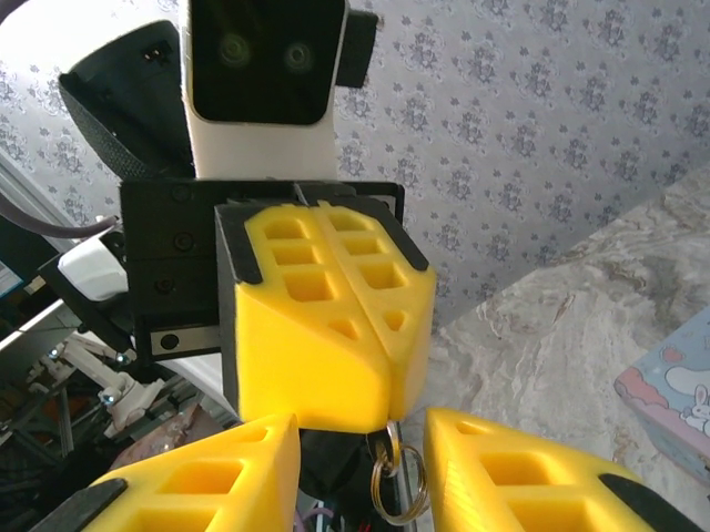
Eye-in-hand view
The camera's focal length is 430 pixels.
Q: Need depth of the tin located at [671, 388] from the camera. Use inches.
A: Close to 12.2 inches.
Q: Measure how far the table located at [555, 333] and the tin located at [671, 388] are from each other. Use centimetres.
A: They're about 22.3 centimetres apart.
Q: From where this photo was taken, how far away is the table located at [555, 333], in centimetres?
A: Roughly 53.2 centimetres from the viewpoint.
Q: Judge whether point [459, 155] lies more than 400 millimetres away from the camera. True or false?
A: true
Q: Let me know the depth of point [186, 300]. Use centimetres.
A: Estimated at 14.2 centimetres.
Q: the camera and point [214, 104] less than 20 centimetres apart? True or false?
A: true
